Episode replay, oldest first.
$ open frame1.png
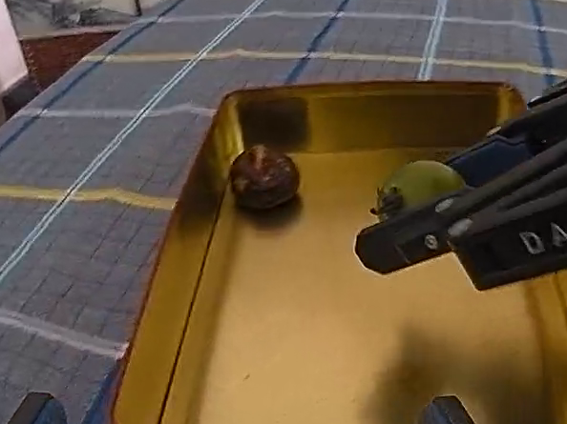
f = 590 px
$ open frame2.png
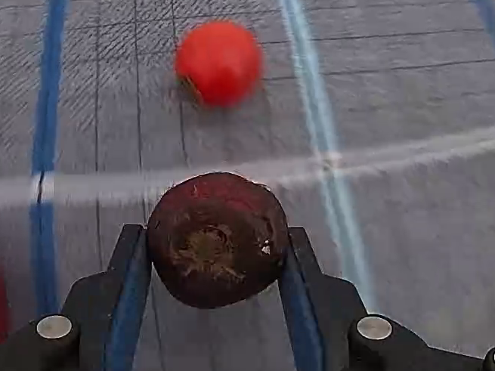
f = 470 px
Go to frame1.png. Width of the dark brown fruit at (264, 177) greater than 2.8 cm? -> Yes.
